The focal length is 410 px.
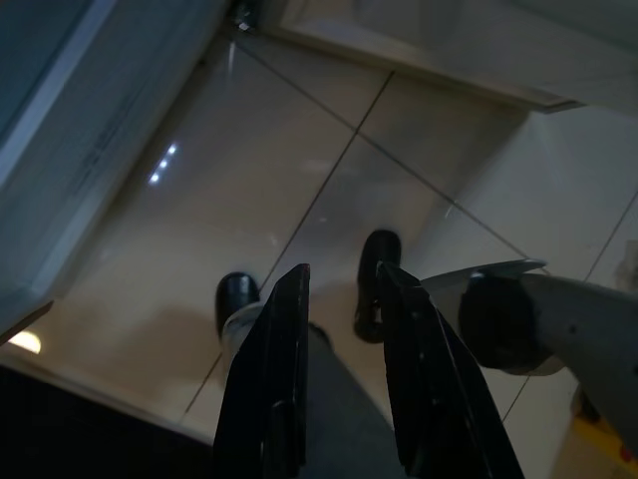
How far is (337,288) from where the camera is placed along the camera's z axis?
0.657m

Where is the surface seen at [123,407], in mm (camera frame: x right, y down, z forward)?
(-303, 258, 605)

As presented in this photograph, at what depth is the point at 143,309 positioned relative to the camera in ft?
1.960

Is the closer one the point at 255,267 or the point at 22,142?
the point at 22,142

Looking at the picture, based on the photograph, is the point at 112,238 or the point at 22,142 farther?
the point at 112,238

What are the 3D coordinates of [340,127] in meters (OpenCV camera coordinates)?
(0.027, -0.171, 0.625)

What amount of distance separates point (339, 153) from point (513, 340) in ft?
1.292

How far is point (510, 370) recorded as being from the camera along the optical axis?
0.342 metres

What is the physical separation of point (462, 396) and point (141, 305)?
0.607m

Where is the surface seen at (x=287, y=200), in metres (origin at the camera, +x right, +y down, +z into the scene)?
(-0.054, -0.058, 0.619)

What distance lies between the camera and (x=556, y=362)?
1.044 feet

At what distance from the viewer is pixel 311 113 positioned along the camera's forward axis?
0.610 m

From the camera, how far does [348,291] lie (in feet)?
2.172

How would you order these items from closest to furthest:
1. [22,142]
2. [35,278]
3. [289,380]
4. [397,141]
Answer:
1. [289,380]
2. [22,142]
3. [35,278]
4. [397,141]

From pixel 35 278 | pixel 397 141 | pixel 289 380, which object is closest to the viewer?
pixel 289 380

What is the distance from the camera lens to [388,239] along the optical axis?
0.649m

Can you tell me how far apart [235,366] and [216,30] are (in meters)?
0.573

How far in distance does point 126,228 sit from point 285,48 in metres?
0.345

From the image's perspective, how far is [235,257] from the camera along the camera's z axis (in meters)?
0.613

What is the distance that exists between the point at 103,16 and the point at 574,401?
96.8cm

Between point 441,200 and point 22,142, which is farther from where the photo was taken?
point 441,200

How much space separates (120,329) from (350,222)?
15.12 inches

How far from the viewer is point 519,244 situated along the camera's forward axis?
71.8cm
